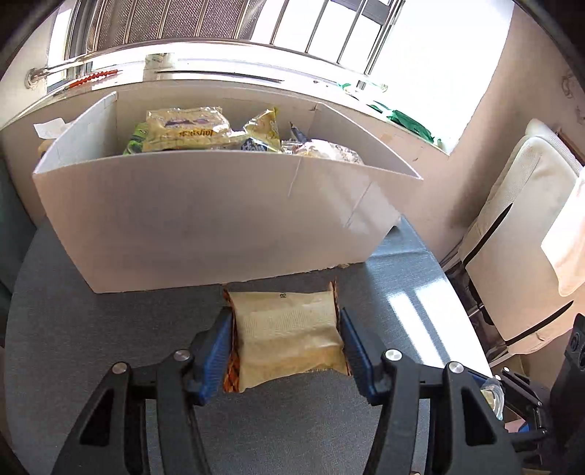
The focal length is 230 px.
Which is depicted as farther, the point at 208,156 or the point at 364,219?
the point at 364,219

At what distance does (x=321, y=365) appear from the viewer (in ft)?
0.348

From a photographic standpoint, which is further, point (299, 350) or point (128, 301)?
point (128, 301)

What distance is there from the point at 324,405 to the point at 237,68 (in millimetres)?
662

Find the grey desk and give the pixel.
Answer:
(91, 329)

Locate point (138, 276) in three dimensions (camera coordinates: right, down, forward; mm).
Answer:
(-116, 18, 147)

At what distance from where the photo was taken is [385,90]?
68.0 cm

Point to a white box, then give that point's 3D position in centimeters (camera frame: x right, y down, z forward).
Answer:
(205, 219), at (-5.0, -2.1, 12.8)

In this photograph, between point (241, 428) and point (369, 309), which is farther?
point (369, 309)

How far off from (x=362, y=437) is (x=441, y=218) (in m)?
0.903

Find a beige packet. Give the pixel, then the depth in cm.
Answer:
(288, 333), 10.9 cm

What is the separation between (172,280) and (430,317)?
289 millimetres

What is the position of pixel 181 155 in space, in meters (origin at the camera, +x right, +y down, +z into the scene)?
(-0.050, -0.046, 0.090)

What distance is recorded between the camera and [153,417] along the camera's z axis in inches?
4.11

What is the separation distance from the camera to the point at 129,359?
12.4 centimetres

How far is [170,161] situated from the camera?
9.0 cm

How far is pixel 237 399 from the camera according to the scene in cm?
13.5

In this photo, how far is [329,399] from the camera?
5.94 inches

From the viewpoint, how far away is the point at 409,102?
0.589m

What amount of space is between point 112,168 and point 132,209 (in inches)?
1.12
